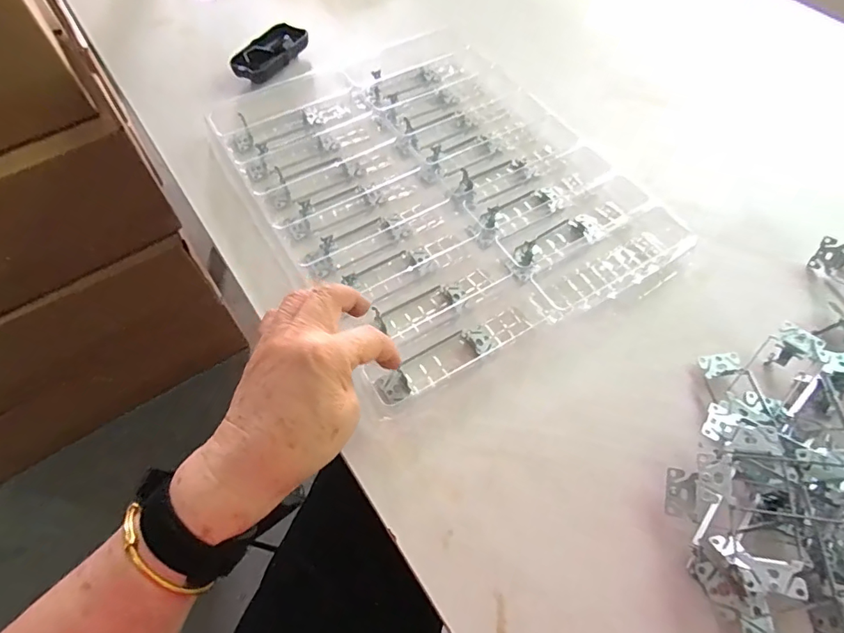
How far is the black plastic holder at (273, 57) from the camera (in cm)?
62.1
